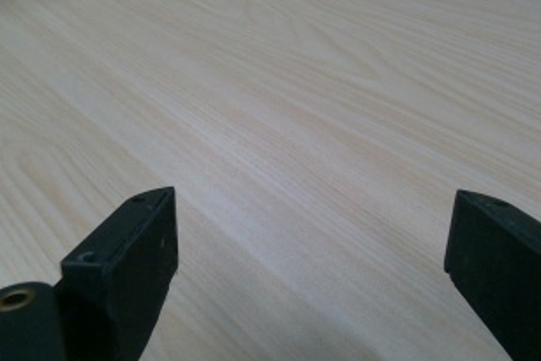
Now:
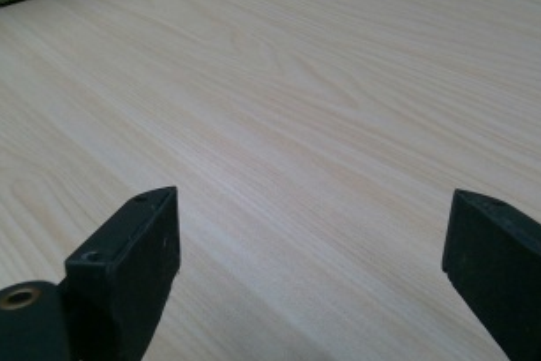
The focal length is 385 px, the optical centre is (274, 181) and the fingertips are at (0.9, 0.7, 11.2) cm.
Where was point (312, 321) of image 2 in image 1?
[333, 301]
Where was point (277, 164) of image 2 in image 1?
[294, 137]
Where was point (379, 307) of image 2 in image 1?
[403, 287]
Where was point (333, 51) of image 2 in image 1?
[353, 21]
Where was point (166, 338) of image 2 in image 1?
[179, 317]
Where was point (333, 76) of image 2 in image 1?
[353, 46]
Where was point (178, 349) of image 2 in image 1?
[192, 328]
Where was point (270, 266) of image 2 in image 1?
[287, 243]
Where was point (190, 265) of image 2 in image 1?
[203, 241]
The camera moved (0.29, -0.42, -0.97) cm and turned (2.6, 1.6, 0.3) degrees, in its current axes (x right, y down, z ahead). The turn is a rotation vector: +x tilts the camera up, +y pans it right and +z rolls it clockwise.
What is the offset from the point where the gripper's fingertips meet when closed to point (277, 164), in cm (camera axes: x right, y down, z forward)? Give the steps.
Same point in image 1: (294, 137)
Lens distortion: small
Corrected for the turn = (294, 137) rotated by (-2.6, -1.6, -0.3) degrees = (283, 155)
Parallax in y = 155 - 164 = -9 px, too small to triangulate
Depth by eye ~ 20.1 cm
Right of the camera = (x - centre x) * depth / focal length = (277 - 274) * 20.1 / 385 = 0.2 cm
Down from the camera = (y - centre y) * depth / focal length = (164 - 181) * 20.1 / 385 = -0.9 cm
From the fingertips = (right, down, depth) - fingertips = (0.2, -0.9, 20.1) - (0.9, 0.7, 11.2) = (-0.7, -1.6, 8.9) cm
If I closed now, would that point be between the fingertips? no
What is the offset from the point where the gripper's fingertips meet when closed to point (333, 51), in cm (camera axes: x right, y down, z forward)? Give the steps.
Same point in image 1: (353, 21)
Lens distortion: small
Corrected for the turn = (353, 21) rotated by (-2.6, -1.6, -0.3) degrees = (340, 42)
Parallax in y = 42 - 51 = -9 px, too small to triangulate
Depth by eye ~ 27.8 cm
Right of the camera = (x - centre x) * depth / focal length = (333 - 274) * 27.8 / 385 = 4.3 cm
Down from the camera = (y - centre y) * depth / focal length = (51 - 181) * 27.8 / 385 = -9.4 cm
From the fingertips = (right, down, depth) - fingertips = (4.3, -9.4, 27.8) - (0.9, 0.7, 11.2) = (3.4, -10.1, 16.6) cm
If I closed now, would that point be between the fingertips? no
